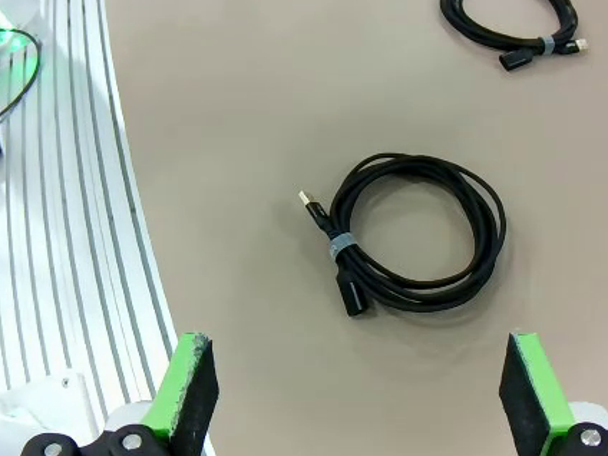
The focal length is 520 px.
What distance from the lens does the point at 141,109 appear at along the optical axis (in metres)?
0.484

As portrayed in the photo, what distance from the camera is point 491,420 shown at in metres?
0.323

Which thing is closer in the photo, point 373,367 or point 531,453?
point 531,453

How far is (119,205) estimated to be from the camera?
0.613 metres

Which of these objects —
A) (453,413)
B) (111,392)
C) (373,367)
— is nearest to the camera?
(453,413)

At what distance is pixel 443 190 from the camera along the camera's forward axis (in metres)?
0.408

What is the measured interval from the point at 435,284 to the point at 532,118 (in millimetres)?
198

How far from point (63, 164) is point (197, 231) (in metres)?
0.353

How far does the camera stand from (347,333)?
0.364 metres

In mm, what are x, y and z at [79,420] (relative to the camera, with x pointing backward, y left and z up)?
(-483, 237, -201)

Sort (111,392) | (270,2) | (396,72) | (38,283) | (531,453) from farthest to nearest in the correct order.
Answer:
1. (38,283)
2. (270,2)
3. (111,392)
4. (396,72)
5. (531,453)

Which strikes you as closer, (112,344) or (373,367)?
(373,367)

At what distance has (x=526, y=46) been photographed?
0.459 m

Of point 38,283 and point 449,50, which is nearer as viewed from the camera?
point 449,50

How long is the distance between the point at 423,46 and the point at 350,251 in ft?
0.810

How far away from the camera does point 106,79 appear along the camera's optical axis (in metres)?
0.722

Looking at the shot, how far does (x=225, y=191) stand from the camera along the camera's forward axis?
1.410ft

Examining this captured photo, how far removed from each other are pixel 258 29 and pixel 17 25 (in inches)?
22.27

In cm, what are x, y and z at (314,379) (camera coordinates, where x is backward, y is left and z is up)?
(-35.2, -0.7, -10.6)

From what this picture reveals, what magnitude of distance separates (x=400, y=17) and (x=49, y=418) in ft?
1.860

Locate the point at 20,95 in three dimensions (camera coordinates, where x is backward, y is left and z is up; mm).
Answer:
(-730, 459, 209)

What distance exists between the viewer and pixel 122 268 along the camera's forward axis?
1.875 ft

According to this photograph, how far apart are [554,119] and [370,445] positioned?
32.6cm
